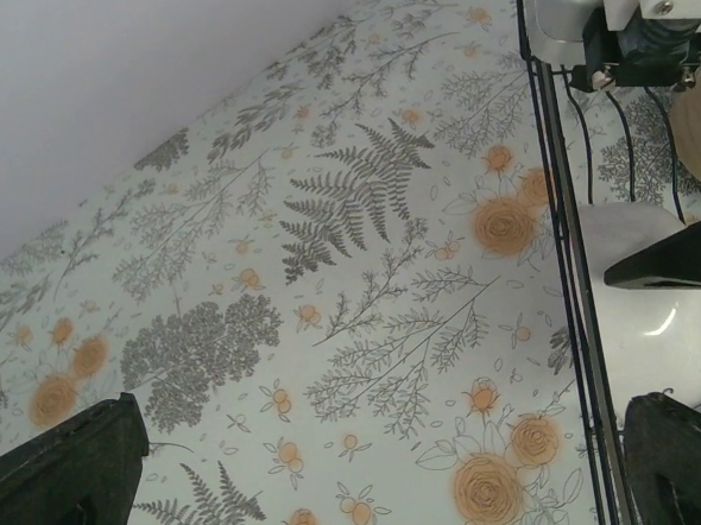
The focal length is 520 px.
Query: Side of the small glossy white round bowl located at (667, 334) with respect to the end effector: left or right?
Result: right
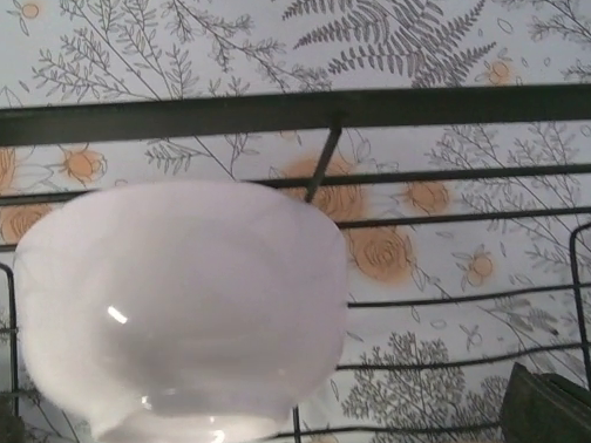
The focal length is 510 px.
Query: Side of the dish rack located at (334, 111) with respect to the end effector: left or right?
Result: right
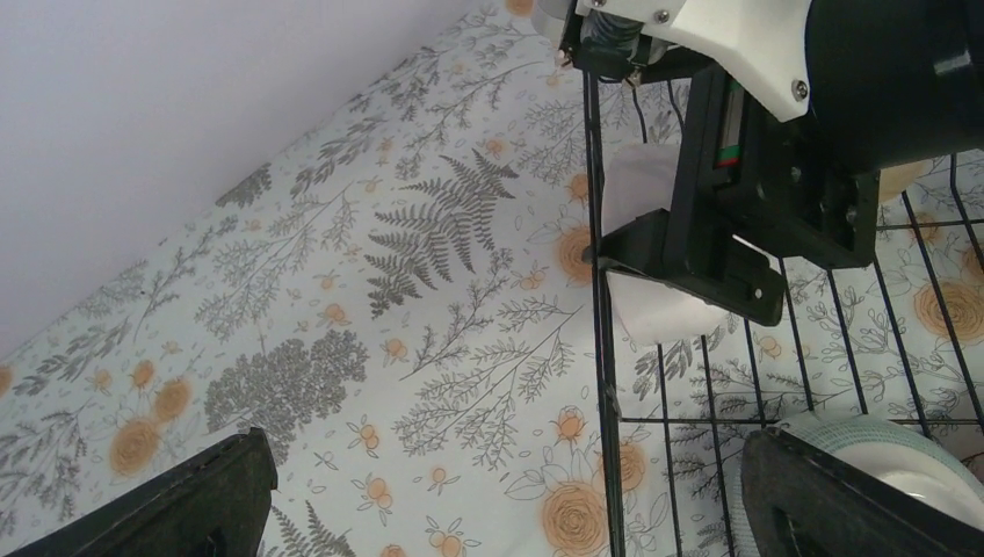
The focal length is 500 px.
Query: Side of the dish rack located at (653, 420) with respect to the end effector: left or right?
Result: right
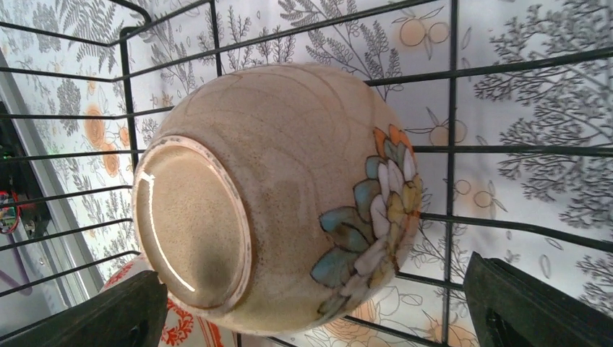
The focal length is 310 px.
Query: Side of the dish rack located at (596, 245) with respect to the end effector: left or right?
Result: right
